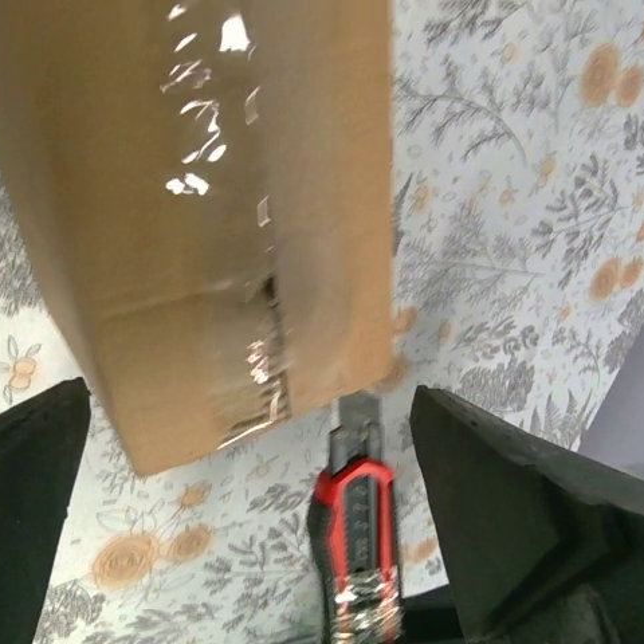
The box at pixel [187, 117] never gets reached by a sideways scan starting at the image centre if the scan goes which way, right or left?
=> Right.
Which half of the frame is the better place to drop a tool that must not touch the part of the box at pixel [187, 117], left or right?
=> Right.
